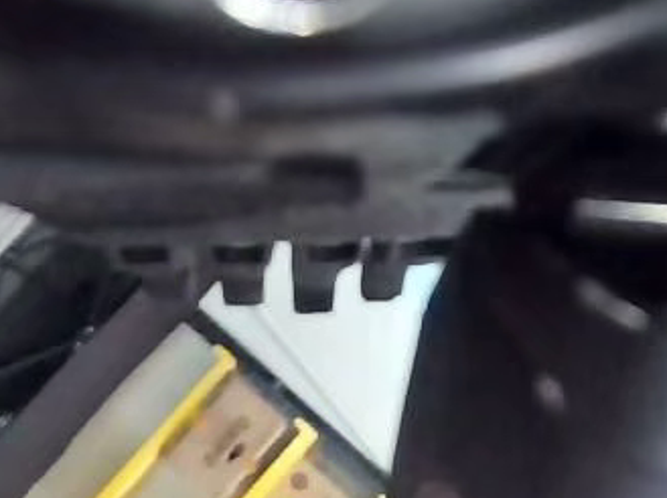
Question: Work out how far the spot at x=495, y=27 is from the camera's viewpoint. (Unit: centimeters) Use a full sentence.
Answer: Looking through the camera, the spot at x=495, y=27 is about 4.8 cm away.

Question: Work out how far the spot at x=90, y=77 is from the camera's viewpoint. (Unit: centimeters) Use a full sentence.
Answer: Looking through the camera, the spot at x=90, y=77 is about 4.9 cm away.

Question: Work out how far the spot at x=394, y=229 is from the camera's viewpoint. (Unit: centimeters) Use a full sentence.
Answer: Looking through the camera, the spot at x=394, y=229 is about 6.8 cm away.

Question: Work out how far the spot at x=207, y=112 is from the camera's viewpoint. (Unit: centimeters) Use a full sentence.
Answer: Looking through the camera, the spot at x=207, y=112 is about 5.1 cm away.

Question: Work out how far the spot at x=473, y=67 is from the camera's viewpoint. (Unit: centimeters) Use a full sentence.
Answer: Looking through the camera, the spot at x=473, y=67 is about 4.9 cm away.

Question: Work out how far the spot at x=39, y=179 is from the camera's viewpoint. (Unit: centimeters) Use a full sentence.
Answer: Looking through the camera, the spot at x=39, y=179 is about 5.6 cm away.

